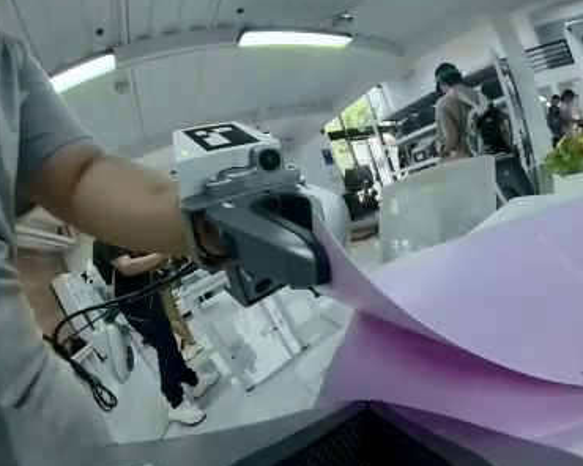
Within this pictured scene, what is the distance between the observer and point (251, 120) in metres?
4.233

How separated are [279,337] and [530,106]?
3.635 m

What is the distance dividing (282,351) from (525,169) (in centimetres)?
301.6

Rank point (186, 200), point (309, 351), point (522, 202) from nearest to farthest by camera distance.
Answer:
point (186, 200) → point (522, 202) → point (309, 351)

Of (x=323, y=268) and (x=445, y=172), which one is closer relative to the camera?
(x=323, y=268)

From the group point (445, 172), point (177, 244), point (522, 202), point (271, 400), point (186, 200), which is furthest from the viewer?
point (271, 400)

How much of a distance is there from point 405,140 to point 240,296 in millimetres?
3582

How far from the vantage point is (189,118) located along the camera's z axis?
3.610m

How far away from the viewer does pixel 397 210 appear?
78.2cm

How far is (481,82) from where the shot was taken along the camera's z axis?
210.9 centimetres

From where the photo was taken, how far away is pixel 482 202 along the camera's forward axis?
1.582ft

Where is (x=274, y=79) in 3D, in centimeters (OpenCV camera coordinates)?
(-34.8, -223.4, 342.6)

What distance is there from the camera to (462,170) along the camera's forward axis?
1.817ft

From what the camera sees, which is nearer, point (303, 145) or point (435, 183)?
point (435, 183)

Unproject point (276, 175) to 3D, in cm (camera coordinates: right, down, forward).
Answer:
(-1.3, -4.6, 20.1)

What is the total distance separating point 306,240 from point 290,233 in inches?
0.41

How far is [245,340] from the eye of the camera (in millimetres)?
1718

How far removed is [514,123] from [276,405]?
3.316 metres

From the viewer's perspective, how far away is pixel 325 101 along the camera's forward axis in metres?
4.691

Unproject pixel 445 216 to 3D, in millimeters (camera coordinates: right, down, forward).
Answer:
(437, -66, 601)

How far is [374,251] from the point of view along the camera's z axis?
3606 mm

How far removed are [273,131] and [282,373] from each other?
444.5 centimetres

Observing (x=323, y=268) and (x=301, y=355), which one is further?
(x=301, y=355)
